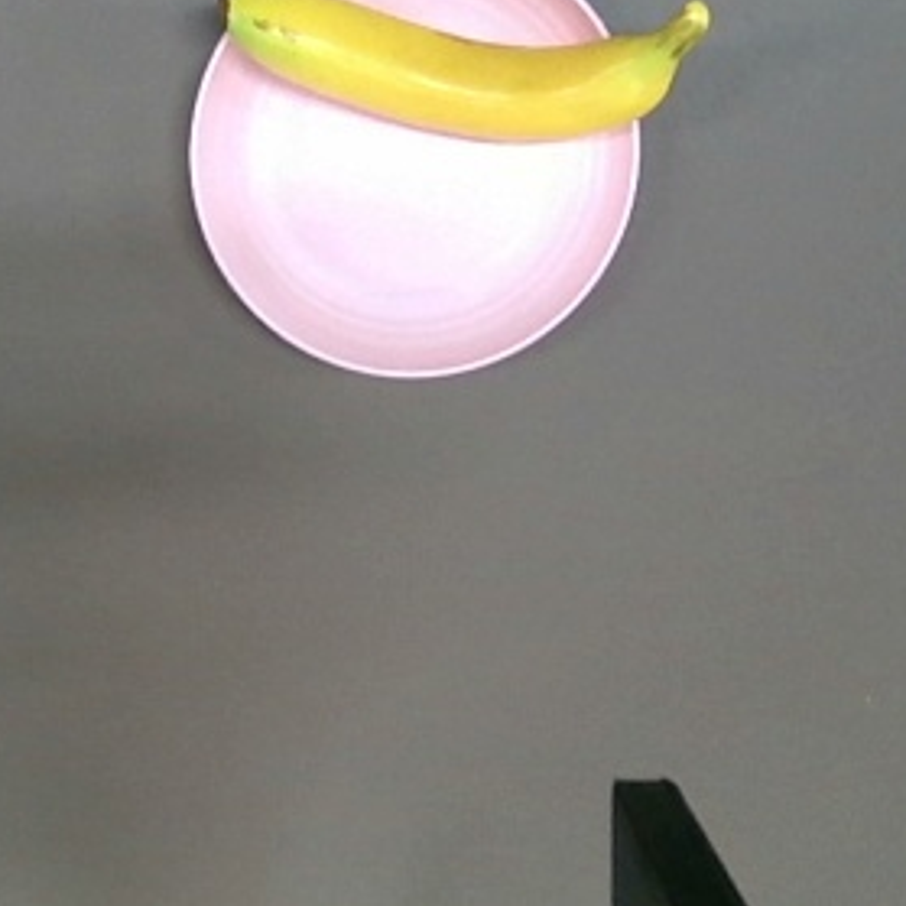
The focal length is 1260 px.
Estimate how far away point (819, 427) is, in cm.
60.7
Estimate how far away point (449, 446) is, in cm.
60.6
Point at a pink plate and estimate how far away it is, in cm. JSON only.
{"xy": [401, 248], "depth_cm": 57.8}
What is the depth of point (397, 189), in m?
0.571
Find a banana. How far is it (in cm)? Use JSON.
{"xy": [342, 50], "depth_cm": 51.4}
